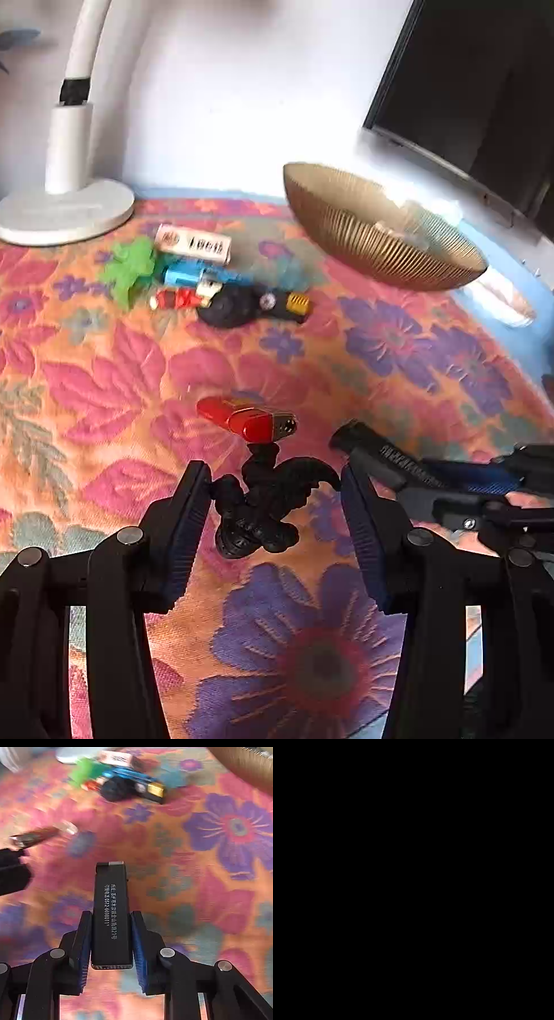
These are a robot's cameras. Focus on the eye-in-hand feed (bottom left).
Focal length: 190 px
Q1. Distance of the black bar at (x=111, y=912) from the lens?
A1. 0.114 metres

Q2. Width across the black bar at (x=111, y=912), please.
A2. 0.023 metres

